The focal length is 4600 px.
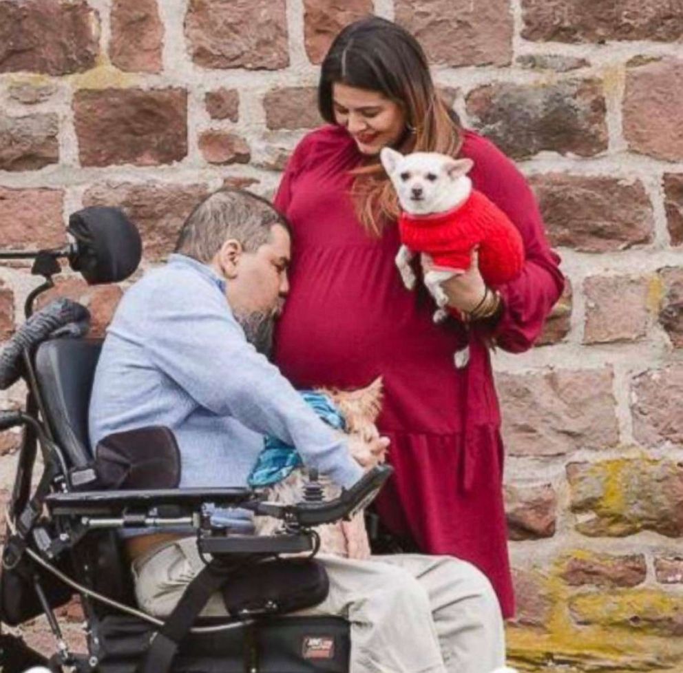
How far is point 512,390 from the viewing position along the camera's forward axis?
1155 cm

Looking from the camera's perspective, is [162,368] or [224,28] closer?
[162,368]

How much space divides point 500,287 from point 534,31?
242 centimetres

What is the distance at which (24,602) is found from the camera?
9.06m

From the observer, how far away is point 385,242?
30.3ft

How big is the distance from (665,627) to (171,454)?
10.8 ft

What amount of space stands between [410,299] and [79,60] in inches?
96.9

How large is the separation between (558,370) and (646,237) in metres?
0.40

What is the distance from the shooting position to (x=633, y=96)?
11508 mm

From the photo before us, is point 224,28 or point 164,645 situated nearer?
point 164,645

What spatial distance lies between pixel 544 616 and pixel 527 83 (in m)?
1.36

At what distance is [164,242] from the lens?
11.5 metres

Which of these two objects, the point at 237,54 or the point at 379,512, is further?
the point at 237,54

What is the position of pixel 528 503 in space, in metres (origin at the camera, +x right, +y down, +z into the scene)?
(0.47, 0.42, 11.60)

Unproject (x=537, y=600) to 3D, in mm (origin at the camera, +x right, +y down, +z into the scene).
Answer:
(497, 669, 11672)

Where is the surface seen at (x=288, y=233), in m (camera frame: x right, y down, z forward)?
(-0.11, -0.21, 9.37)

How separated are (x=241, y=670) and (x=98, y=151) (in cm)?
327

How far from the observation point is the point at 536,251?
946cm

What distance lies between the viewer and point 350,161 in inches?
374

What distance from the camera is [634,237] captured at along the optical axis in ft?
37.8

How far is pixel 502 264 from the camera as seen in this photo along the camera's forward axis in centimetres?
894
